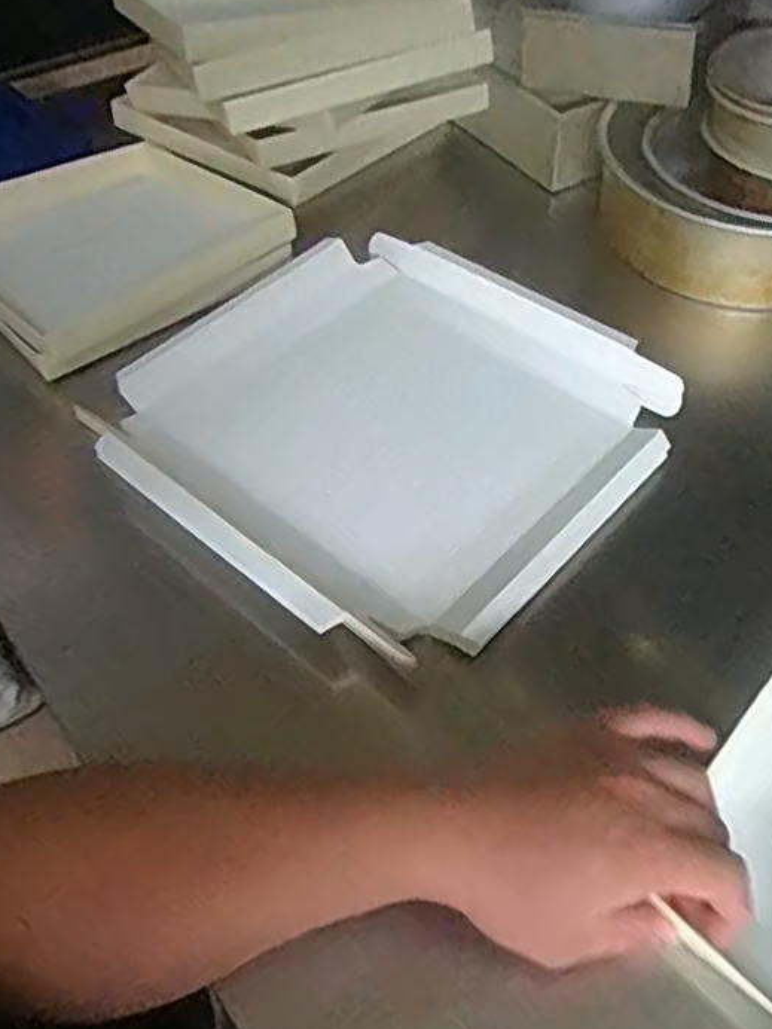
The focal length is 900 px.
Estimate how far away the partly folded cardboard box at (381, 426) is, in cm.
63.3
